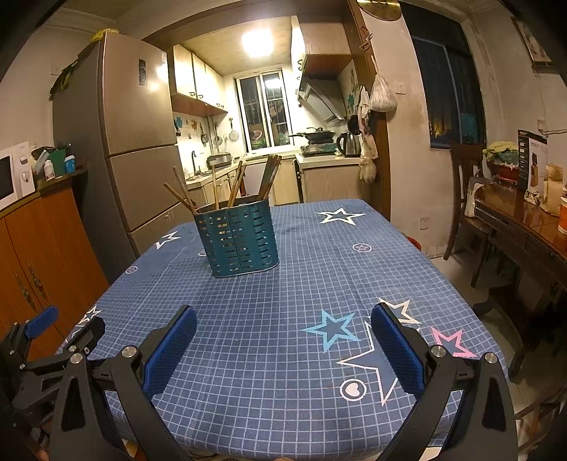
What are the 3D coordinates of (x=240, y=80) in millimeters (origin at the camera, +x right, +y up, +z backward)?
(-688, 2643, -2812)

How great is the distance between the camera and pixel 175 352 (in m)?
0.082

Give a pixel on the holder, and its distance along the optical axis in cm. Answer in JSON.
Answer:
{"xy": [238, 241], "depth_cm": 40.8}

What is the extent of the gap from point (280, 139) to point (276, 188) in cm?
95.2

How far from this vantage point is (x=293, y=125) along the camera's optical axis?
3.154 meters

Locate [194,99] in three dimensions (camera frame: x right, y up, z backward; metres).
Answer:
(-0.935, 1.507, -1.821)

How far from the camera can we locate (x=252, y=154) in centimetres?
326.7

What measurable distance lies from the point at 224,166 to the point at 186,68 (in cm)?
151.5

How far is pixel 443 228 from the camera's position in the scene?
142.1 cm

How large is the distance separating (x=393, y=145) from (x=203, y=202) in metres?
1.502

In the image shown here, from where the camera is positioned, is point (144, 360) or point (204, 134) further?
point (204, 134)

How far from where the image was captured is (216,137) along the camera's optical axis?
3123mm

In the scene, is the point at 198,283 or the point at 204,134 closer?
the point at 198,283

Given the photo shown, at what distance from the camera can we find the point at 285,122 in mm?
3187

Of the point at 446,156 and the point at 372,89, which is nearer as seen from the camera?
the point at 372,89

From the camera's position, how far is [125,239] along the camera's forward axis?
809 mm

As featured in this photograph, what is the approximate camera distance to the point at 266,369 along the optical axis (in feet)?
0.755

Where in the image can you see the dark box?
(532, 160)

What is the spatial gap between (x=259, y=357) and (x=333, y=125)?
2.567m
